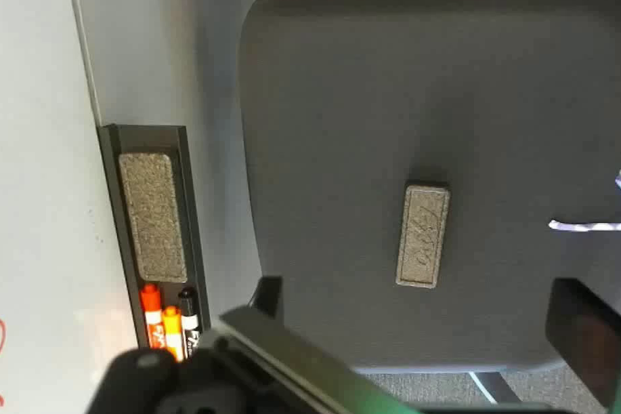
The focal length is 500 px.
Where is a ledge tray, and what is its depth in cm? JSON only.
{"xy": [150, 136], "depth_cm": 45.9}
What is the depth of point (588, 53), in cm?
50.8
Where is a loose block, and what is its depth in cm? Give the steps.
Position in the image: (422, 237)
Endpoints: (417, 286), (428, 184)
Span in the image = √((428 - 417)² + (286 - 184)²) = 103 px
Real span ≈ 12.8 cm
Distance = focal length × real span / span in the image = 500 × 12.8 / 103 = 62.1 cm
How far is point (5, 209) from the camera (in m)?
0.339
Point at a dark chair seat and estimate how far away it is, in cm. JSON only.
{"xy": [329, 114], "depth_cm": 57.5}
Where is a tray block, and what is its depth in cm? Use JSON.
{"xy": [153, 217], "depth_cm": 46.7}
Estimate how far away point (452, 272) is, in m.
0.613
